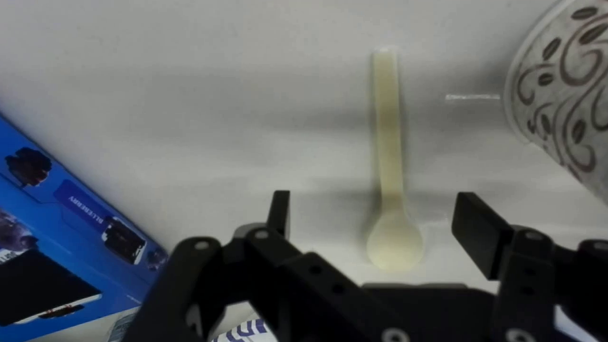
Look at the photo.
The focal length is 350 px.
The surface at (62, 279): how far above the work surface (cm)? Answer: 4.4
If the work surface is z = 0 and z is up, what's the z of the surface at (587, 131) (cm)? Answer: 4.8
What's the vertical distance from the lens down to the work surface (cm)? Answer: 15.3
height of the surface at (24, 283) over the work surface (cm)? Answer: 4.4
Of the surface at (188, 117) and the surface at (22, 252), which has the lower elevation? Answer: surface at (188, 117)
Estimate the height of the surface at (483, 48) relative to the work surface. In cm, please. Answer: 0.0
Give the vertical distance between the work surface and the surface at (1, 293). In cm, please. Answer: 4.5
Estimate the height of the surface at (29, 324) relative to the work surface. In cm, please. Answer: 4.4
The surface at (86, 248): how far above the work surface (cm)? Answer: 3.4
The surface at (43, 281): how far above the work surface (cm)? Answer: 4.4
